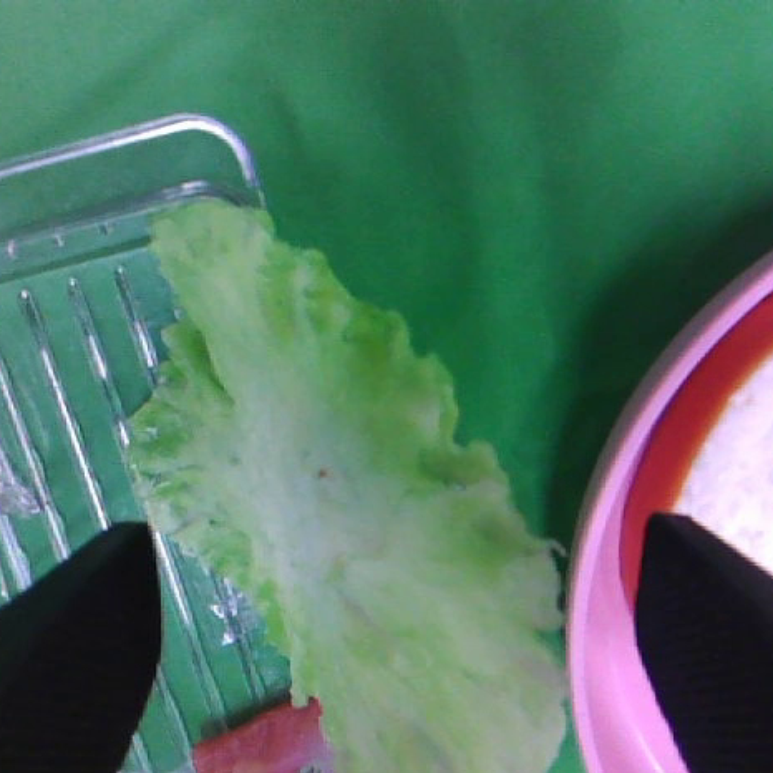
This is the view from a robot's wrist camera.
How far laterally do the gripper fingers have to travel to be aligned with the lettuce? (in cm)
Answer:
Left: 1.7 cm
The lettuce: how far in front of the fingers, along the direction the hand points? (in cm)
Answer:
2.7 cm
